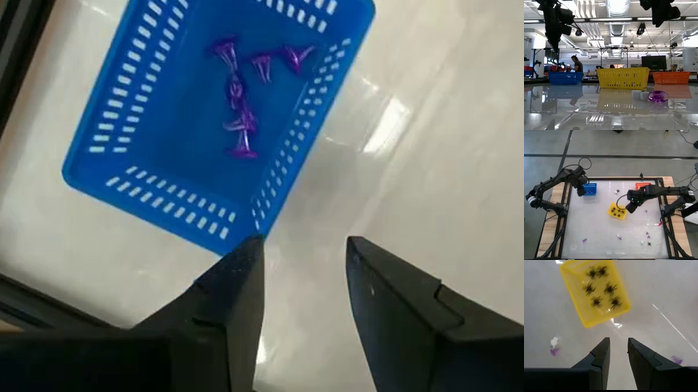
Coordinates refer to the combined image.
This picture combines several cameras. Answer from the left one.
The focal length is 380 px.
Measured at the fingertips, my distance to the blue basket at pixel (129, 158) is 17.0 centimetres.
